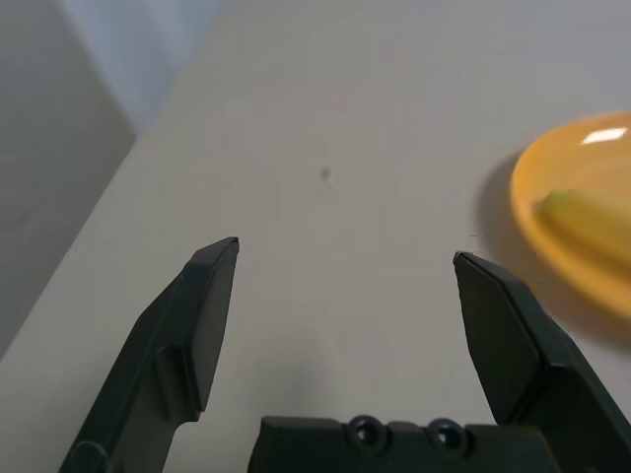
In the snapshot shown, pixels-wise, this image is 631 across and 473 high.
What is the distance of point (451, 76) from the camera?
1.134 ft

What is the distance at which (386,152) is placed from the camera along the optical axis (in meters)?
0.297

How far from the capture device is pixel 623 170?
9.27 inches

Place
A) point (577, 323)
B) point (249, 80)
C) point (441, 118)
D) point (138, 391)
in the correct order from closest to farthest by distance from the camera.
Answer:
point (138, 391), point (577, 323), point (441, 118), point (249, 80)

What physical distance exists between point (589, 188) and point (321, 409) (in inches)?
7.94

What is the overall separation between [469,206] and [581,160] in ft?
0.251

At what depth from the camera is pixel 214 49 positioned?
492mm

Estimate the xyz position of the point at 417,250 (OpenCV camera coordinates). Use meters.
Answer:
(0.062, 0.007, 0.234)

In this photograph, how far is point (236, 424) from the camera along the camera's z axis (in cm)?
19.3

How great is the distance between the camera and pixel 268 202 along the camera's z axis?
0.288m

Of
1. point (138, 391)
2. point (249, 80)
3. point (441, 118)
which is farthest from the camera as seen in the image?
point (249, 80)

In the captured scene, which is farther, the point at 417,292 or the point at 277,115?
the point at 277,115

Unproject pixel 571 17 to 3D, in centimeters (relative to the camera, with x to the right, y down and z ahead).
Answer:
(24.2, -21.0, 36.5)

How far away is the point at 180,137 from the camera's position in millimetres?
369

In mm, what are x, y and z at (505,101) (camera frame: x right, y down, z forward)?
(151, -110, 307)

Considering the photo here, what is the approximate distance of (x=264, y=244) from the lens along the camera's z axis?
26.3 centimetres

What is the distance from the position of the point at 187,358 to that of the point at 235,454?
132mm

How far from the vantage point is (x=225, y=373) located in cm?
21.1

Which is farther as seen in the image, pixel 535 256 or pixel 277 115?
pixel 277 115

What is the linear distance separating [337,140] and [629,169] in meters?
0.196

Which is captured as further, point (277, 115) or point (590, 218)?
point (277, 115)

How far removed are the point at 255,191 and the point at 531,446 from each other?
26.1 cm

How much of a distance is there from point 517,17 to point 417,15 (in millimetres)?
104
